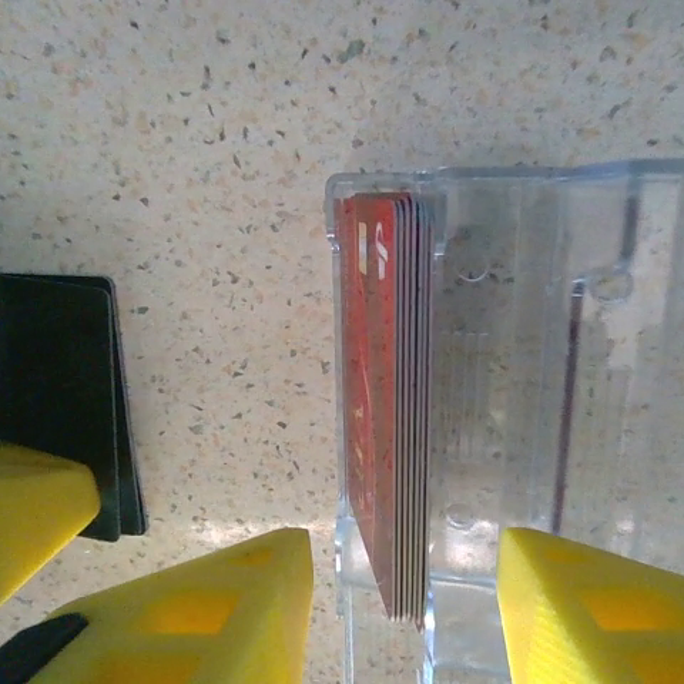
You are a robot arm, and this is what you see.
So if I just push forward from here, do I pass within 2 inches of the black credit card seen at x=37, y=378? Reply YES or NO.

NO

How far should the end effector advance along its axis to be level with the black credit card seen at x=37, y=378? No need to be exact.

3 inches ahead.

